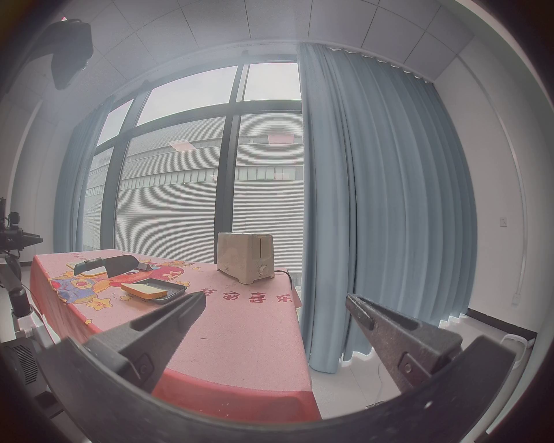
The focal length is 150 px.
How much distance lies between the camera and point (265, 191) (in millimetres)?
1036

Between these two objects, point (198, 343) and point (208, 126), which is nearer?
point (198, 343)

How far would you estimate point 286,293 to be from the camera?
38.6cm

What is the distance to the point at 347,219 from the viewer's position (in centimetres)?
74.3

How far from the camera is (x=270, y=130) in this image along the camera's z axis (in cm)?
111.2

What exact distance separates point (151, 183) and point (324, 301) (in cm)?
168.3

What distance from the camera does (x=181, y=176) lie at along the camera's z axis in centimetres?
110.9

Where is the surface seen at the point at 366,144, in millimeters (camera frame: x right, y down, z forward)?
(609, -523, 861)

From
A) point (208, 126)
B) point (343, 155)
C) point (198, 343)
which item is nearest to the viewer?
point (198, 343)

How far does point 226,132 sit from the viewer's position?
1.018 m

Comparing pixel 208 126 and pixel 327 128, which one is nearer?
pixel 327 128

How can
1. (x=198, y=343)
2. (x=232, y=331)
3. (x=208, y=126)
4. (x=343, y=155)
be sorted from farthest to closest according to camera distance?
(x=208, y=126), (x=343, y=155), (x=232, y=331), (x=198, y=343)

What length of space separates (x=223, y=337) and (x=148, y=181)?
157.7 cm

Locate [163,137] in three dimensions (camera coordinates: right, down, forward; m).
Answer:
(-1.133, -0.837, 1.156)

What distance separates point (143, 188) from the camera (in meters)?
1.128

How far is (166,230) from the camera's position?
1084 mm

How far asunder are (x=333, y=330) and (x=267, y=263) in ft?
2.093

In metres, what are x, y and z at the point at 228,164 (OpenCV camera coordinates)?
(-0.349, -0.406, 1.013)

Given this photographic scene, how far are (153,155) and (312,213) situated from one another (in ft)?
5.176

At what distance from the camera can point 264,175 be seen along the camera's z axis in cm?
107.2

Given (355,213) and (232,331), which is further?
(355,213)

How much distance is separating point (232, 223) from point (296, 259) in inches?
19.63

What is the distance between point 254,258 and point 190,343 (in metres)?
0.315
